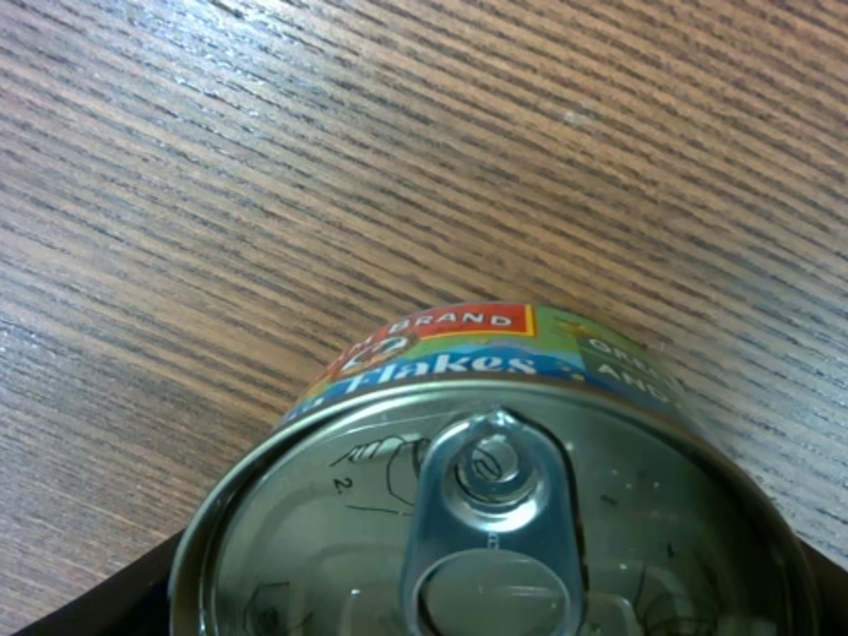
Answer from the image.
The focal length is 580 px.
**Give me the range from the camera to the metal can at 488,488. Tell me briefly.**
Maybe 6.1cm.

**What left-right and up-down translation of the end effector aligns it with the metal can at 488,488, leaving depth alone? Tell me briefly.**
Move 0.1cm to the right and 2.9cm up.

